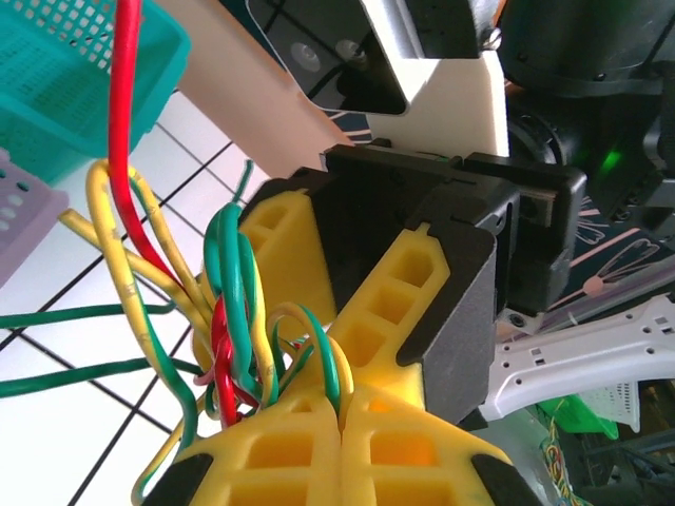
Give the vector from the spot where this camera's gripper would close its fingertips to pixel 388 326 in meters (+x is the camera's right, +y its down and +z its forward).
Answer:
(0.011, -0.017, 0.005)

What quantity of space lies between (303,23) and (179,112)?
1.658ft

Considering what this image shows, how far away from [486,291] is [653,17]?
4.70 inches

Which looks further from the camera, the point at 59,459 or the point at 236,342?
the point at 59,459

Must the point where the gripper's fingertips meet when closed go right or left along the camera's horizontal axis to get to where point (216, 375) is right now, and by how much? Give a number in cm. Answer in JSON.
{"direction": "left", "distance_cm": 2.8}

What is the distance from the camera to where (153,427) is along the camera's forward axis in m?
0.325

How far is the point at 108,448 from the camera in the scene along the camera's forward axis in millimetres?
296

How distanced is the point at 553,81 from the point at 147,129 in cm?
30.4

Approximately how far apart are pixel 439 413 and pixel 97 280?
0.338 metres

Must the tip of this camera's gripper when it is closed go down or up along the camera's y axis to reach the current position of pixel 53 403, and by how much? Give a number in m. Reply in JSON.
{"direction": "down", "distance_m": 0.068}

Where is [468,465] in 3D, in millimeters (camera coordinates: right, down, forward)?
(20, 31, 61)

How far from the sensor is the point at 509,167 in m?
0.126

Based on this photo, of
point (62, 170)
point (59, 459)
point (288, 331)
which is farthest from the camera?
point (62, 170)

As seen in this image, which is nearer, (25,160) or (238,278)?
(238,278)

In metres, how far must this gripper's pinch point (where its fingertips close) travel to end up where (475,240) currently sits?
0.051

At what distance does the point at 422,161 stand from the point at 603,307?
2.040 feet

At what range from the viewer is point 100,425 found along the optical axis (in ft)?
0.984

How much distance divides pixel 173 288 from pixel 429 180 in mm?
81

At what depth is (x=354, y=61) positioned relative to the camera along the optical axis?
0.374 feet

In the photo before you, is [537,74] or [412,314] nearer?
[412,314]

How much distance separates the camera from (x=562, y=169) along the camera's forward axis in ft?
0.397

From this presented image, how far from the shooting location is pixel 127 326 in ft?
1.154

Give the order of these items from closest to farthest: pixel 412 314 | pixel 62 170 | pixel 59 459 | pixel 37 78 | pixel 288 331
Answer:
pixel 412 314 < pixel 288 331 < pixel 59 459 < pixel 62 170 < pixel 37 78

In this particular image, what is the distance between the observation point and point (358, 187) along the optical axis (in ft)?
0.496

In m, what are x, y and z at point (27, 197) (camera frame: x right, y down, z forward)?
(-0.210, -0.039, 0.282)

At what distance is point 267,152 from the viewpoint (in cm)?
66.5

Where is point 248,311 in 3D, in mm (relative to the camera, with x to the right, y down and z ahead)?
(-19, 12, 89)
